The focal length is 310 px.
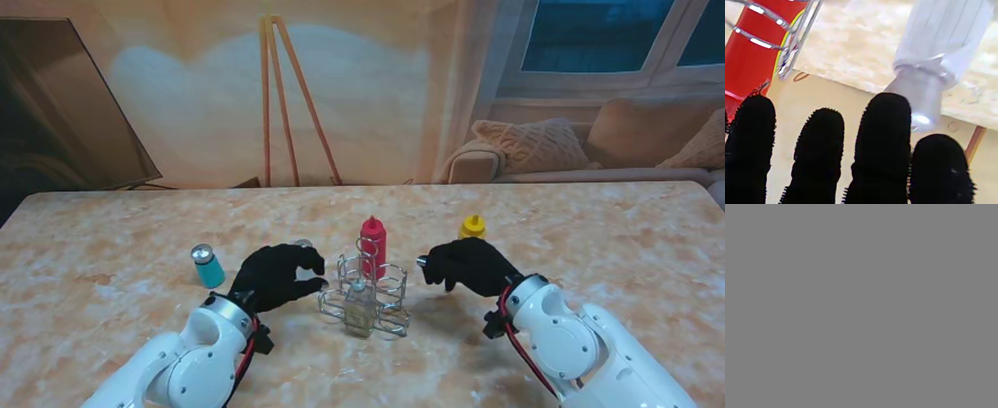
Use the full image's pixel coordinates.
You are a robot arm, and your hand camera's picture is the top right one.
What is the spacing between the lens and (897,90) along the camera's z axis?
0.645 feet

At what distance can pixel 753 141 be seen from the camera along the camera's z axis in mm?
113

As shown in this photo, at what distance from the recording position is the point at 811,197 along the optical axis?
0.11m

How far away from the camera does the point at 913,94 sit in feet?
0.64

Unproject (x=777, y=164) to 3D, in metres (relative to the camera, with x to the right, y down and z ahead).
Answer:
(-0.131, 0.099, 0.479)

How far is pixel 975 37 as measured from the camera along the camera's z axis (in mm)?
206

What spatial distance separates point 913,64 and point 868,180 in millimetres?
99

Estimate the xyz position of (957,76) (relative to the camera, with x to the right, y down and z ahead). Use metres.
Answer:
(0.051, -0.013, 0.204)

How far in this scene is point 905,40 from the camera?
206 mm

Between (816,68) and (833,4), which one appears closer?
(833,4)

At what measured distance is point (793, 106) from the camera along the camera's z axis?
0.52 metres

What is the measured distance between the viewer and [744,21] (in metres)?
0.23

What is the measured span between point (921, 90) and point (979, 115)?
0.24 m

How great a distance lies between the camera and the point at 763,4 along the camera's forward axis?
0.772 ft

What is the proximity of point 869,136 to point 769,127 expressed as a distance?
0.04 metres

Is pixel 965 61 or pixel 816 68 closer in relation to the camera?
pixel 965 61

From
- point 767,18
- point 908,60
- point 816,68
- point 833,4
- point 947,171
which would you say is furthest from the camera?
point 816,68

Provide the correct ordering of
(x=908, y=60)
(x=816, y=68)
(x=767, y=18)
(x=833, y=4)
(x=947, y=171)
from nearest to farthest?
(x=947, y=171)
(x=908, y=60)
(x=767, y=18)
(x=833, y=4)
(x=816, y=68)

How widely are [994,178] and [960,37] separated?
0.31 meters

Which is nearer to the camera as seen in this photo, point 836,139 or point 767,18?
point 836,139

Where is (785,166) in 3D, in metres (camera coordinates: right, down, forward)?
(-0.118, 0.101, 0.477)

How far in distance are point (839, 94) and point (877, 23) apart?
23.7 cm

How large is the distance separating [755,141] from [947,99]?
0.32 meters
